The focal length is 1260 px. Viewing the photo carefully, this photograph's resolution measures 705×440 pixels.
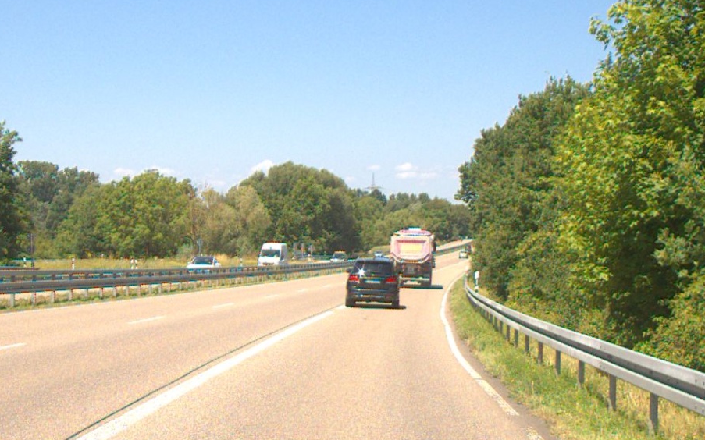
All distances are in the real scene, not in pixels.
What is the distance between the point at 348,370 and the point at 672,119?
5.73 metres

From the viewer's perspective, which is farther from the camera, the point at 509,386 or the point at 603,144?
the point at 603,144

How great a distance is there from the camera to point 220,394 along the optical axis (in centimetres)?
1385

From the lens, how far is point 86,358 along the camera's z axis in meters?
17.8

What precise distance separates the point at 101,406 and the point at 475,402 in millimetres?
4285

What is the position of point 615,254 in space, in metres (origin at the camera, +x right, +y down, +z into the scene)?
(4.01, 0.51, 19.79)

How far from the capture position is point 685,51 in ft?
61.4

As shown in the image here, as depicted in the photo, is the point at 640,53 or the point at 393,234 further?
the point at 393,234

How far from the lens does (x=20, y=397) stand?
12637 mm

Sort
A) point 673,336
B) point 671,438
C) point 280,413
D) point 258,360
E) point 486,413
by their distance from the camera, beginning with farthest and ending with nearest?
point 258,360 > point 673,336 > point 486,413 > point 280,413 > point 671,438

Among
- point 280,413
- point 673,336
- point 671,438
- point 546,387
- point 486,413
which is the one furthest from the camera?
point 673,336

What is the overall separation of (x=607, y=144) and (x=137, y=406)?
9.78 meters

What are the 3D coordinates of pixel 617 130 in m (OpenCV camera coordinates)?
(3.86, -1.25, 18.93)

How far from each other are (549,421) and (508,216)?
44497 mm

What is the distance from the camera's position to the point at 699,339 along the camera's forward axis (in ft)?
53.7

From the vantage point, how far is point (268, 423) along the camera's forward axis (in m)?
11.5

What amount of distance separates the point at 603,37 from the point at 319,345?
7110 mm

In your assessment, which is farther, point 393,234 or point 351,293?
point 393,234

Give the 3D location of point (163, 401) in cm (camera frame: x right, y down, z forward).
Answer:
(-194, 178, 1279)

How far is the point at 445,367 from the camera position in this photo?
18938 millimetres

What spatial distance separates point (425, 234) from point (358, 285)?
34.8 metres

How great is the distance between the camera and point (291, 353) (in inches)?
817

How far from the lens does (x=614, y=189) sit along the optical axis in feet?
62.6
